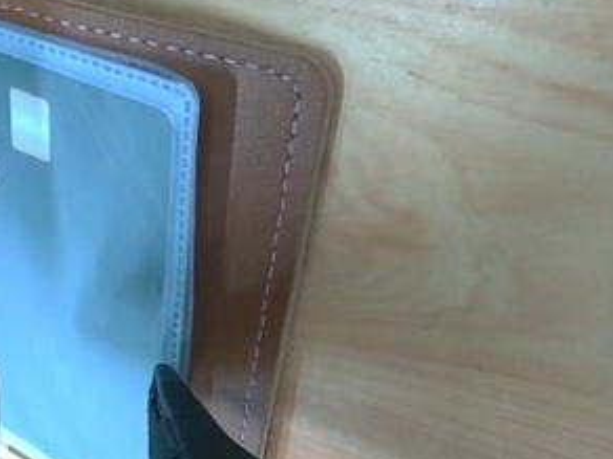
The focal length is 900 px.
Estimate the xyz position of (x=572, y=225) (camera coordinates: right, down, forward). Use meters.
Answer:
(0.030, 0.000, 0.115)

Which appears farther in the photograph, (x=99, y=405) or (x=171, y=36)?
(x=99, y=405)

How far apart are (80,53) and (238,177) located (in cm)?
3.0

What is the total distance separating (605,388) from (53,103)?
0.086m

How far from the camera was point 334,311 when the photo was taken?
137mm

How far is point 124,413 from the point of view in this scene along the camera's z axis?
161 mm

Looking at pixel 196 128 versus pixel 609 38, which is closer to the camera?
pixel 609 38

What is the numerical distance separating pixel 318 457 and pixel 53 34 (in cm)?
8.0

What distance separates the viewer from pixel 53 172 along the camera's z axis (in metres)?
0.143

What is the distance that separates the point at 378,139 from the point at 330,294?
2.6 centimetres

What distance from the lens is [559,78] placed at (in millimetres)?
109

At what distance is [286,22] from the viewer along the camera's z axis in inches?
4.80

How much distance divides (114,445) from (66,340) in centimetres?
2.3

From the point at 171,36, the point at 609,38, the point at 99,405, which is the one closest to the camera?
the point at 609,38

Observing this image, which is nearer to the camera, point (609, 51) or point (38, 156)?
point (609, 51)

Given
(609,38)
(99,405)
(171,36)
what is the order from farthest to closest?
(99,405) → (171,36) → (609,38)

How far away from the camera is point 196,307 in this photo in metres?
0.144

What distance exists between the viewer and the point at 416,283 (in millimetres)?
129

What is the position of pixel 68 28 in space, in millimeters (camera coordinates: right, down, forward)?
(-35, -30, 131)

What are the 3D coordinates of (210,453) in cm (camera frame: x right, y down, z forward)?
(-1.1, 2.5, 10.0)

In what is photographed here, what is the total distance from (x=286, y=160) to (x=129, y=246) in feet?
0.105

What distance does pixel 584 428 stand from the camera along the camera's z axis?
0.410 ft

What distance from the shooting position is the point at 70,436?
0.173 m
